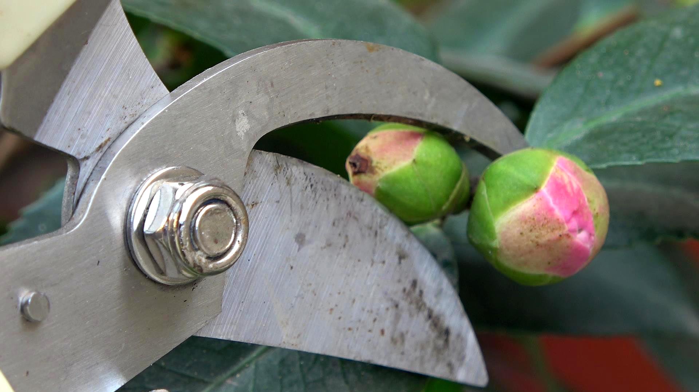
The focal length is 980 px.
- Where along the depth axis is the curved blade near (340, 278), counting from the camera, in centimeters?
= 15.0
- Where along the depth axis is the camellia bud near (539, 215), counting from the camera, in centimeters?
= 15.0
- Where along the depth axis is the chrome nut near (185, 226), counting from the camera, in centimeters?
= 12.4
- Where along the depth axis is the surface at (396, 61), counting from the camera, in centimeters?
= 15.2
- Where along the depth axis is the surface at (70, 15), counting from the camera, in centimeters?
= 12.6
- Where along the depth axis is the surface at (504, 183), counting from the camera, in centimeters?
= 15.4
